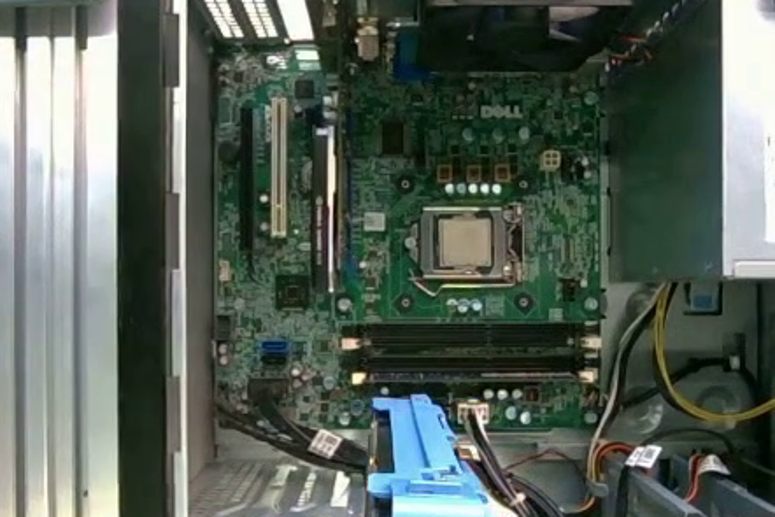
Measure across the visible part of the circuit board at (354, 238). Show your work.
True span ~ 24.2 cm
Endpoints: (218, 237), (601, 241)
Span in pixels = sqrt((601 - 218)**2 + (241 - 237)**2) = 383 px
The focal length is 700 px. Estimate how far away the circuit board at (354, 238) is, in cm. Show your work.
Depth = focal length * true span / span in pixels = 700 * 24.2 / 383 = 44.2 cm
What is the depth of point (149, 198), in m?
0.282
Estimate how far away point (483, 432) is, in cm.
40.2
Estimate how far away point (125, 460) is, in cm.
28.2
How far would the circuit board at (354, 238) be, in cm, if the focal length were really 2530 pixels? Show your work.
Depth = focal length * true span / span in pixels = 2530 * 24.2 / 383 = 159.9 cm
